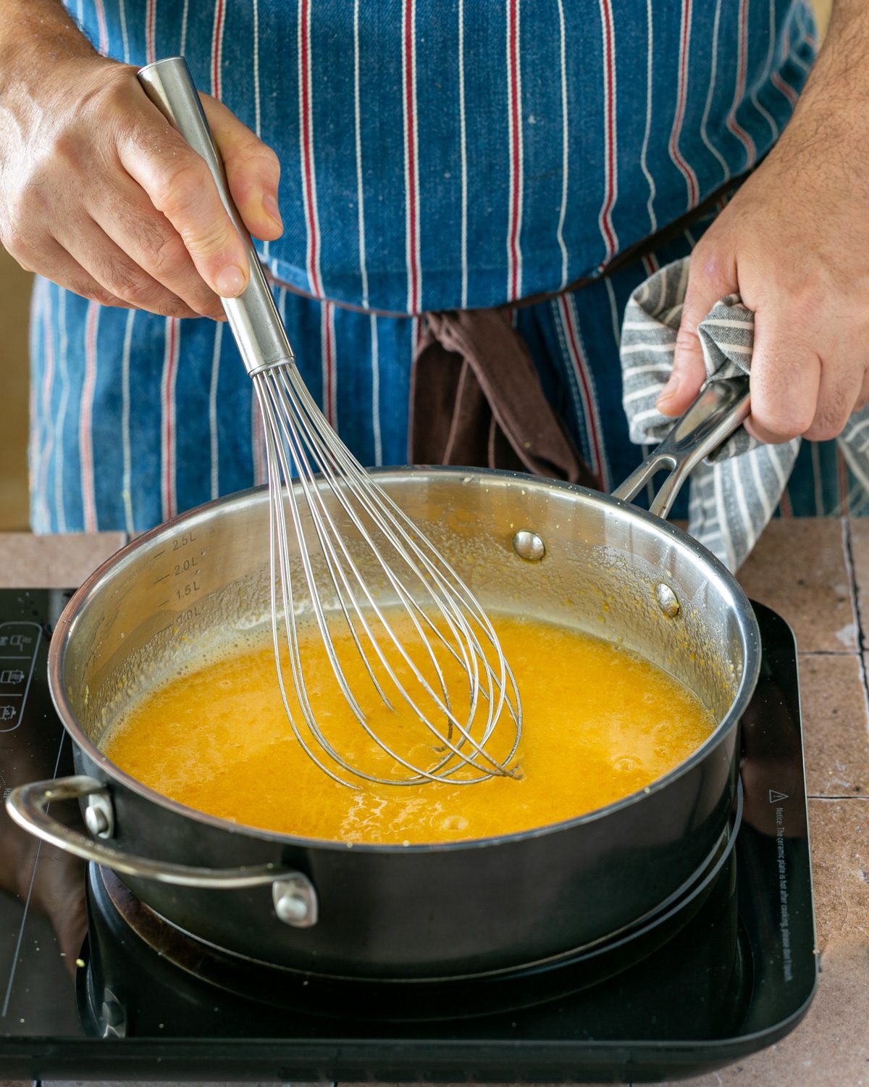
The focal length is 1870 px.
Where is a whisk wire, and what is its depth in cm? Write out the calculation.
Location: (334, 458)
Edges: (262, 373), (473, 780)
Apparent span = sqrt((473 - 262)^2 + (780 - 373)^2) = 458 px
Actual span: about 17.1 cm
Distance = focal length * actual span / apparent span = 1870 * 17.1 / 458 = 69.8 cm
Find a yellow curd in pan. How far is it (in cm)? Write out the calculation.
Location: (290, 793)
Edges: (108, 754), (712, 728)
Apparent span = sqrt((712 - 108)^2 + (754 - 728)^2) = 605 px
Actual span: about 22.9 cm
Distance = focal length * actual span / apparent span = 1870 * 22.9 / 605 = 70.8 cm
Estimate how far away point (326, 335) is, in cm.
90.4
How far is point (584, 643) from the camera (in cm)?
77.1
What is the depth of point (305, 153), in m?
0.826
